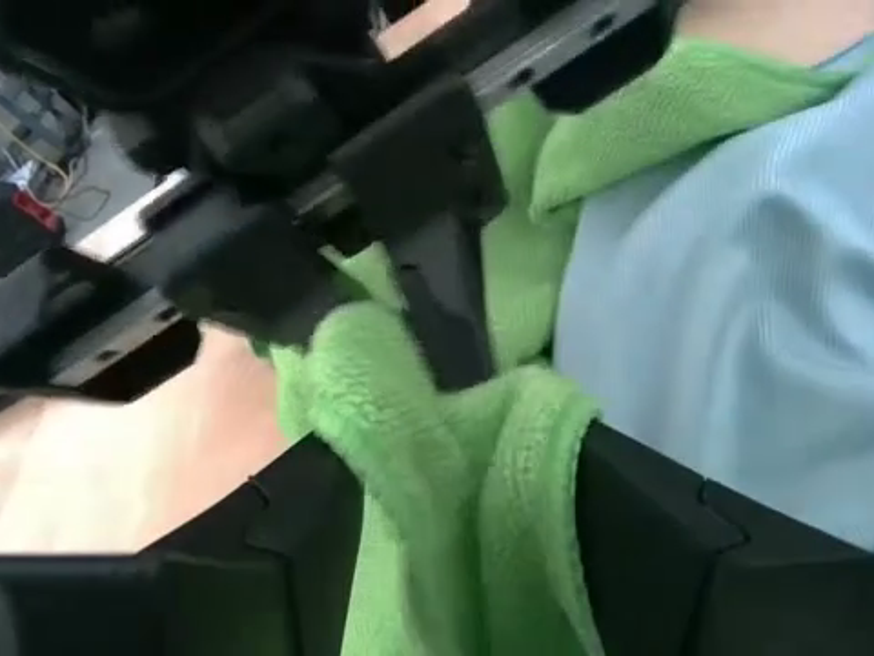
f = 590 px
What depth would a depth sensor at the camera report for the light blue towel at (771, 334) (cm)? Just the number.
15.8
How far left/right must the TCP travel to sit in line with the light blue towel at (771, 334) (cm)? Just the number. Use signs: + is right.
+8.9
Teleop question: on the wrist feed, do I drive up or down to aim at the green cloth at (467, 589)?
down
